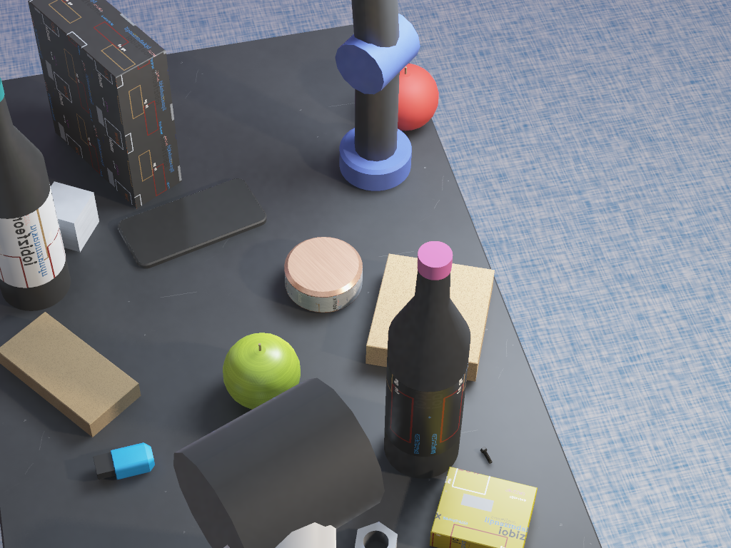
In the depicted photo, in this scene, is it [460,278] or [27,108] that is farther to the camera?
[27,108]

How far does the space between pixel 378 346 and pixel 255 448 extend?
2.080 ft

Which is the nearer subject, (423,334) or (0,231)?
(423,334)

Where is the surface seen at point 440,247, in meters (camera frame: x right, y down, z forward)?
(0.064, -0.023, 1.291)

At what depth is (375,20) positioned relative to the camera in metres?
1.564

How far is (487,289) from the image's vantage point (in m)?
1.608

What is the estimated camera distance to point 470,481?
146.1 centimetres

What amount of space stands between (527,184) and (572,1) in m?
0.550

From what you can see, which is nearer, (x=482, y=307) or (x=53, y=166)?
(x=482, y=307)

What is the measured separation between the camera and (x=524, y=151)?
2.907 meters

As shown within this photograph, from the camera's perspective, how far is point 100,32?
1.607 metres

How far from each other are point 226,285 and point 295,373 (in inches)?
7.17

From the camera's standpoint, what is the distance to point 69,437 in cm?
152.1

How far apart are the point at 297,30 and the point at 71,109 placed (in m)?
1.461

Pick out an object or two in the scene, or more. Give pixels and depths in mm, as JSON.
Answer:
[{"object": "box", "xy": [482, 512], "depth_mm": 1439}, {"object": "bottle", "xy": [426, 372], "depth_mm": 1355}]

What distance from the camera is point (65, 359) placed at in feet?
5.096

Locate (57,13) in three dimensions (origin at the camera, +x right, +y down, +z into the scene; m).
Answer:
(-0.334, -0.283, 1.626)

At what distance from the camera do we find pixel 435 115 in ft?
9.733
